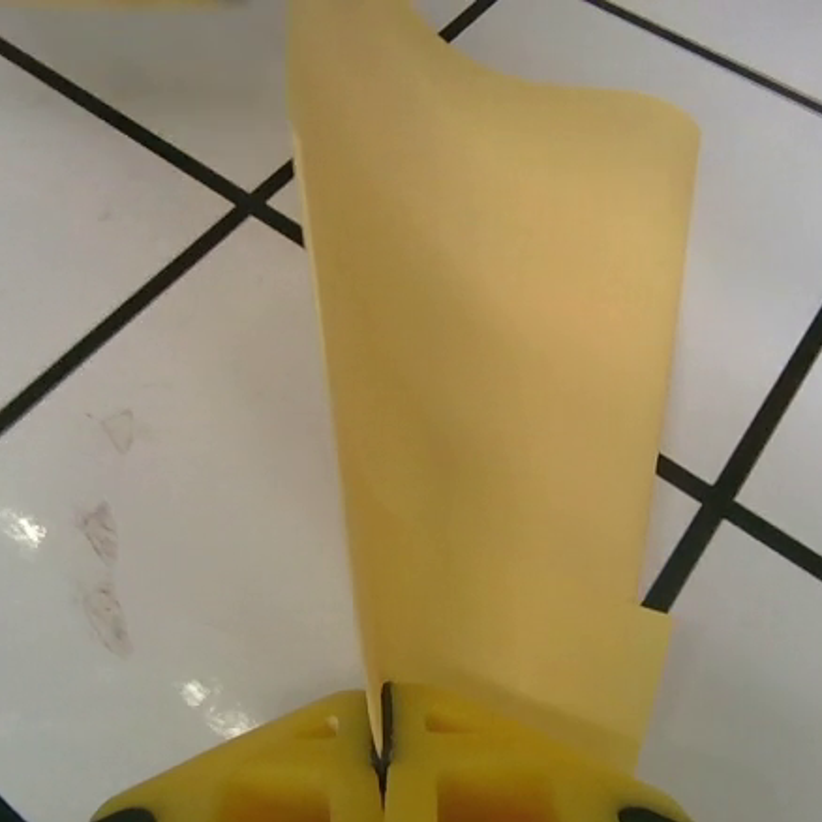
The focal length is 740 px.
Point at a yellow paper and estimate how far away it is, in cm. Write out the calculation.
Location: (500, 220)
Endpoints: (328, 372), (666, 393)
Apparent size = √((666 − 328)² + (393 − 372)²) = 339 px
Actual size ≈ 5.8 cm
Depth = focal length × actual size / apparent size = 740 × 5.8 / 339 = 12.7 cm
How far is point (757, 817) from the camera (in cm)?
9.9
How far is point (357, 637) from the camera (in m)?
0.108
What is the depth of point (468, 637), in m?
0.108
